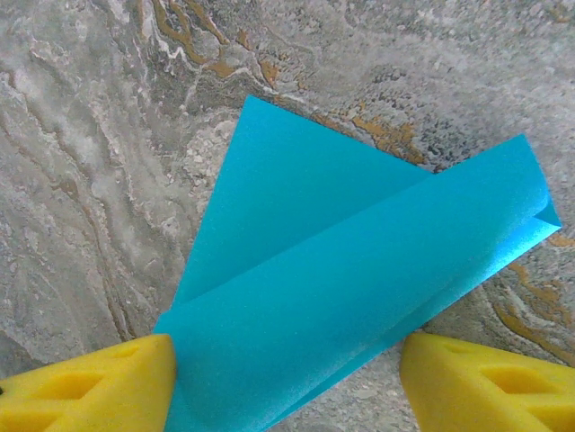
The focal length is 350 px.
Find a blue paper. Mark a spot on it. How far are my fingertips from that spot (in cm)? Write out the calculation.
Where the fingertips would meet: pixel (292, 349), depth ≈ 9.3 cm
Blue paper: pixel (332, 245), depth ≈ 8.5 cm
Ahead = object depth − fingertip depth = 8.5 − 9.3 = -0.8 cm
Right of the fingertips ≈ 1.0 cm
Down from the fingertips ≈ -2.8 cm
Total distance = √(ahead² + right² + down²) = √((-0.8)² + 1.0² + (-2.8)²) = 3.1 cm
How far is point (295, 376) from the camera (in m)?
0.086
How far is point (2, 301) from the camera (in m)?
0.162
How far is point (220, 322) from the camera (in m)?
0.093
